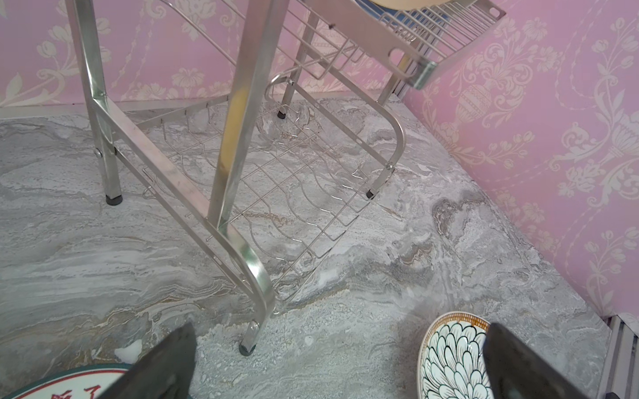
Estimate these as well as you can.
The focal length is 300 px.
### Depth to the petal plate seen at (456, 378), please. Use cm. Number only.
40.0

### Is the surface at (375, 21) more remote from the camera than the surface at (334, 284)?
No.

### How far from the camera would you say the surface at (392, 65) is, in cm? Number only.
11.3

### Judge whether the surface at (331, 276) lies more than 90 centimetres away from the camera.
No.

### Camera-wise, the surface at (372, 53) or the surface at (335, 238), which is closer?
surface at (372, 53)

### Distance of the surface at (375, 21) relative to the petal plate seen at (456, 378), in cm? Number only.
43.6

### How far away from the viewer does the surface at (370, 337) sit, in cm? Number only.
39.7

